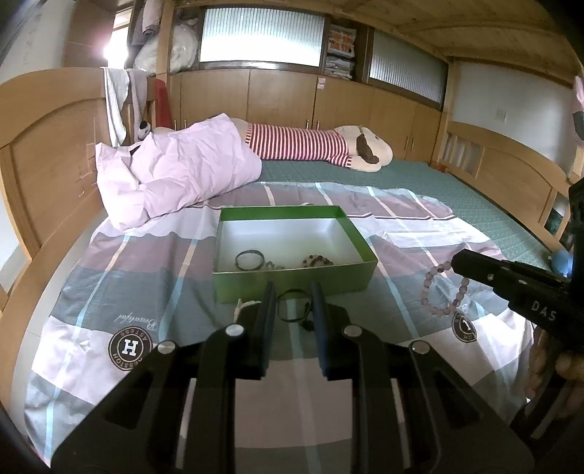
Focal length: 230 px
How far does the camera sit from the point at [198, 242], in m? 0.471 meters
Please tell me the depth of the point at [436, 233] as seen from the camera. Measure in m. 0.599 meters
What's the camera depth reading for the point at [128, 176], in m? 0.473 meters
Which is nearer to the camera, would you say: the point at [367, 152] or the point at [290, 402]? the point at [290, 402]
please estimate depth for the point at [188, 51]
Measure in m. 0.806 meters
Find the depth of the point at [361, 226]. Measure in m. 0.590 meters
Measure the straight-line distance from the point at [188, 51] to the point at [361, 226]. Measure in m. 1.217 meters
